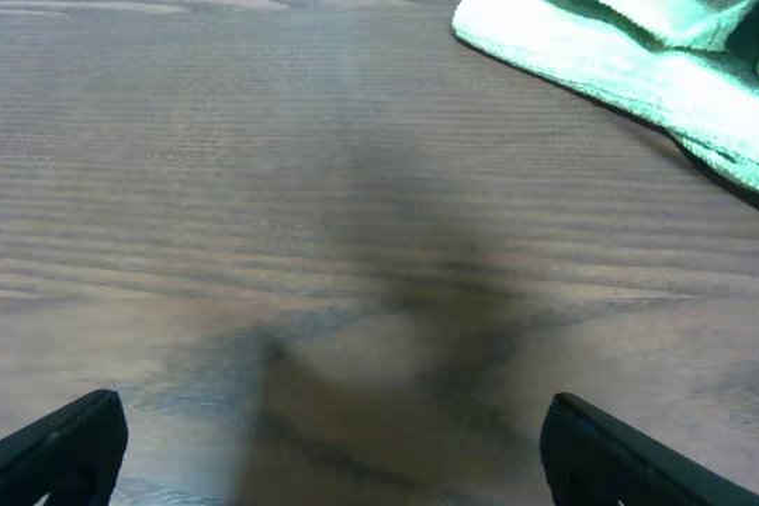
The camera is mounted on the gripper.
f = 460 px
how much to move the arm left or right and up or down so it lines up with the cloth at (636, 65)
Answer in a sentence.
In the wrist camera view, aligning the jaws with the cloth at (636, 65) takes a move of 0.155 m to the right and 0.058 m up.

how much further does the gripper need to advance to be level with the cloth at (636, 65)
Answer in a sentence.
The remaining forward travel before the fingers are even with the cloth at (636, 65) is 0.175 m.

